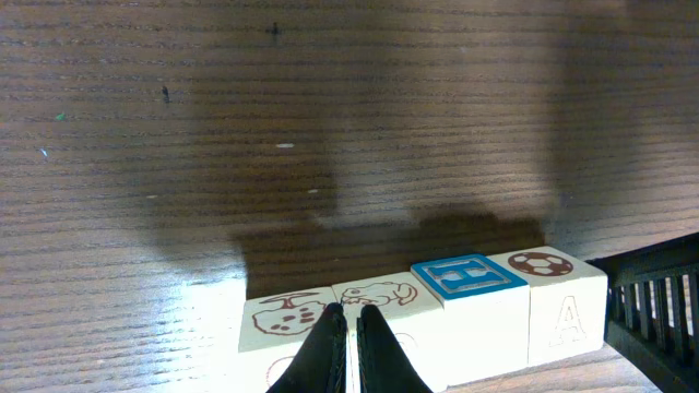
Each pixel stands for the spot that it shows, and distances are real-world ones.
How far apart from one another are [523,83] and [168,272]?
0.466 feet

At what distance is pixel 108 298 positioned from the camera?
0.113 metres

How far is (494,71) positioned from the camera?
12.8cm

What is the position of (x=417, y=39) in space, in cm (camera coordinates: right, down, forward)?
(2.2, -5.3, 12.0)

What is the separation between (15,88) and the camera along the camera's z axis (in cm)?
9.8

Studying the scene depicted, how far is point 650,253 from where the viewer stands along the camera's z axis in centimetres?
10.7

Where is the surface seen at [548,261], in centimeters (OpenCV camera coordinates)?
(7.2, 2.4, 12.9)

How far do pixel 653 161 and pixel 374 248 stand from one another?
12.9 centimetres

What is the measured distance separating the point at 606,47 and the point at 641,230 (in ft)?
0.271

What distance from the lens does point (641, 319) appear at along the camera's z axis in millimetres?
111

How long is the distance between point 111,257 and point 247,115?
6.2 cm

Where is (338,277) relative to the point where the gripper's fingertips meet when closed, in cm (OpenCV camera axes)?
(-0.4, -0.4, 3.4)

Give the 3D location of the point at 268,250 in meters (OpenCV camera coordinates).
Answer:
(-0.029, 0.018, 0.122)

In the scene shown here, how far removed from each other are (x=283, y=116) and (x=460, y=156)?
0.065 metres

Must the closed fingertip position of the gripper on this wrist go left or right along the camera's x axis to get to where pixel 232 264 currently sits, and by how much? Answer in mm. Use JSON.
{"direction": "left", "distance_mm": 40}

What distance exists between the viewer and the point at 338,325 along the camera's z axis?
0.082 metres

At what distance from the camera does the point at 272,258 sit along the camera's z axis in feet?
0.402

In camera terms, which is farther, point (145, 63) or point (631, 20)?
point (631, 20)

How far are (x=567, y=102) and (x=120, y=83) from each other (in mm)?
156

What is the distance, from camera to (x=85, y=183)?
106mm

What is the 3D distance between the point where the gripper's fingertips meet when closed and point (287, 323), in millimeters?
21

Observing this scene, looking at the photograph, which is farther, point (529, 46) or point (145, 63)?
point (529, 46)

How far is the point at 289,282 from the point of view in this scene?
0.126 meters

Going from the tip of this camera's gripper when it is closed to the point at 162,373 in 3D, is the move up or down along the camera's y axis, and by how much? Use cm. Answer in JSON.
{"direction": "down", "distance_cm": 2.7}

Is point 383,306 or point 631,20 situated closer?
point 383,306
